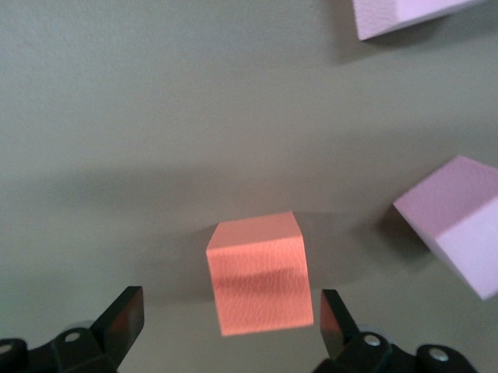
Input: Which of the light pink cube at pixel <379, 17> or the pink block at pixel <257, 256> would come nearer the other if slid leftward in the camera's view?
[a] the light pink cube [b] the pink block
Output: a
Input: When the pink block at pixel <257, 256> is pulled away from the light pink cube at pixel <379, 17>, which side of the pink block at pixel <257, 256> goes first, left or right?
[a] right [b] left
Output: b
Input: In a coordinate system for this image where y increases upward, would the light pink cube at pixel <379, 17> get a higher y value than the pink block at pixel <257, 256>?
[a] yes [b] no
Output: a
